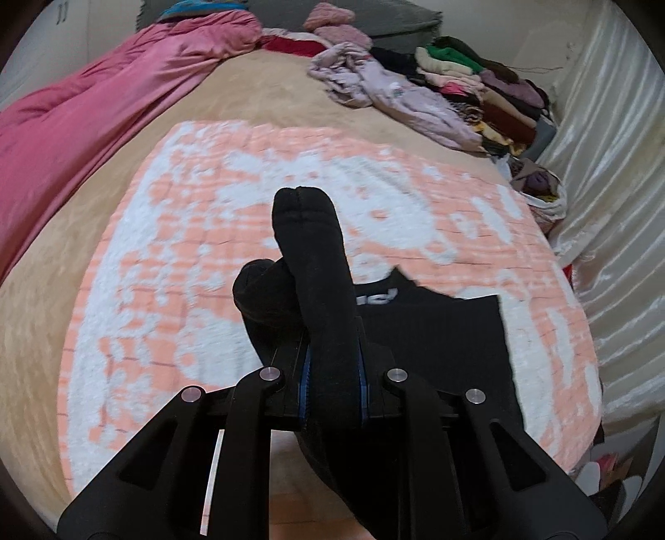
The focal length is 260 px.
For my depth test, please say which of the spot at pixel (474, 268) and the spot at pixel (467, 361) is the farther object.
the spot at pixel (474, 268)
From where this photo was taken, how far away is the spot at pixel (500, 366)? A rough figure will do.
0.26 m
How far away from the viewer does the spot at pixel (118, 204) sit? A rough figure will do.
0.27 m
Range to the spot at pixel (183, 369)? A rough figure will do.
0.19 m
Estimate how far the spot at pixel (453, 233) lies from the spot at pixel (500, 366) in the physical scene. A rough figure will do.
0.24 m
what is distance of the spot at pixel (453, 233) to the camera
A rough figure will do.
0.40 m
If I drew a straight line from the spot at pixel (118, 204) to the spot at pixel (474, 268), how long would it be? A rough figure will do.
0.55 m
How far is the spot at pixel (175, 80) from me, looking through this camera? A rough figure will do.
0.45 m
